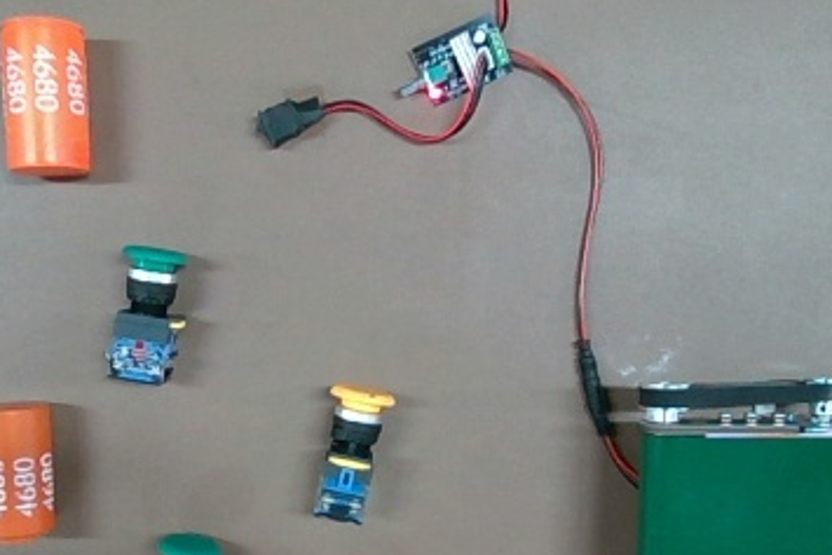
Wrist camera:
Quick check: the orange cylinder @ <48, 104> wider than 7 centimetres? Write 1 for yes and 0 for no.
0
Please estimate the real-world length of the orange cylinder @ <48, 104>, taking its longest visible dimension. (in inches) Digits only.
3.3
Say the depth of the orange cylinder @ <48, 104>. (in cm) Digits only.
49.8
